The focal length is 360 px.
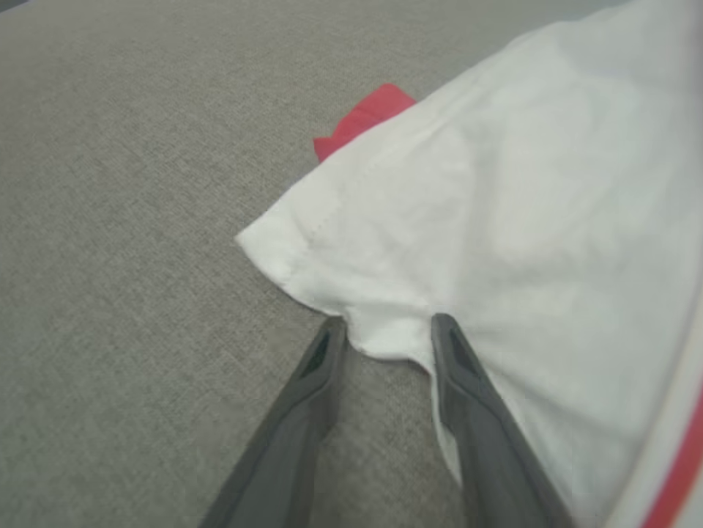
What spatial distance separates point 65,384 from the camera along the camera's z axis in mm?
107

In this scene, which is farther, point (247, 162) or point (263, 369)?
point (247, 162)

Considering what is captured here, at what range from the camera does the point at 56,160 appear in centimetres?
17.8

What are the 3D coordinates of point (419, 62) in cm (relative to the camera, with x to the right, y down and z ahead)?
(3.2, -9.3, 17.3)

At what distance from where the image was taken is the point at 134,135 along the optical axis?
0.582 ft

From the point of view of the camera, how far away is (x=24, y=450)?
0.324ft

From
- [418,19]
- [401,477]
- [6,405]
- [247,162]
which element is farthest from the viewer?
[418,19]

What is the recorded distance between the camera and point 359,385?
0.095m

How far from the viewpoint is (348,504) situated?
0.252 ft

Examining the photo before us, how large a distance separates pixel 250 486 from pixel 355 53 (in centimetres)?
19.3

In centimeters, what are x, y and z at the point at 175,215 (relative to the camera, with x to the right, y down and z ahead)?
(-6.3, -1.7, 13.7)

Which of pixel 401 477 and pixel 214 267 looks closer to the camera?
pixel 401 477

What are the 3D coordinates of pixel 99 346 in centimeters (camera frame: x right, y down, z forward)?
(-7.5, 2.5, 11.1)

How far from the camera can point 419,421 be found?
8.5cm

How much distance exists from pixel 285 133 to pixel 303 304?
7.7cm

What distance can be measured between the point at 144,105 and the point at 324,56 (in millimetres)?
92

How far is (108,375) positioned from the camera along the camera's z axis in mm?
105

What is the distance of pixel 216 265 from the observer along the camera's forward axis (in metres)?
0.118

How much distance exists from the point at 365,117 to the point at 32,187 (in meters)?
0.148

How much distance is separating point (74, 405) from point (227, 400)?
0.048 meters

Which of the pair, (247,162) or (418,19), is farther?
(418,19)

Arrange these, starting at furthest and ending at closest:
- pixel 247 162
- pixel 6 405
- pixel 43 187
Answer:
pixel 43 187
pixel 247 162
pixel 6 405
